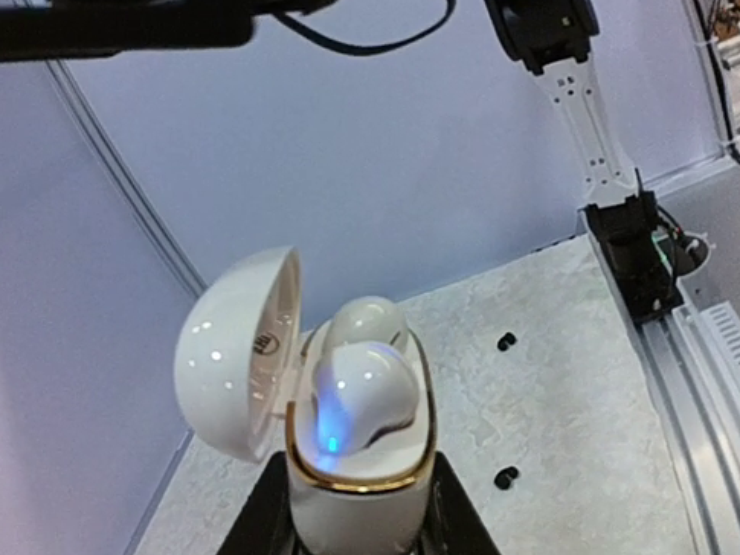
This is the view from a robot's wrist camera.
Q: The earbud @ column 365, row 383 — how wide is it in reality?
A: 0.014 m
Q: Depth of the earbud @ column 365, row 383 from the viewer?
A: 0.067 m
